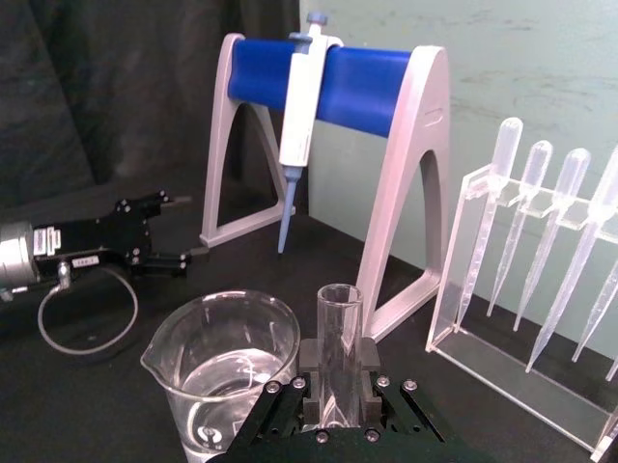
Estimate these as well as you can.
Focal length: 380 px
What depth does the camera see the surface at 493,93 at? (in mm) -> 641 mm.
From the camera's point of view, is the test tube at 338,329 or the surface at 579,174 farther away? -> The surface at 579,174.
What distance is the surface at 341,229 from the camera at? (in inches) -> 40.9 in.
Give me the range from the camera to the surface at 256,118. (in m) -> 0.535 m.
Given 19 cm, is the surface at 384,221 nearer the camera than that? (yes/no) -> No.
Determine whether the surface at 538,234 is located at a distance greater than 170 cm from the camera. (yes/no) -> No.
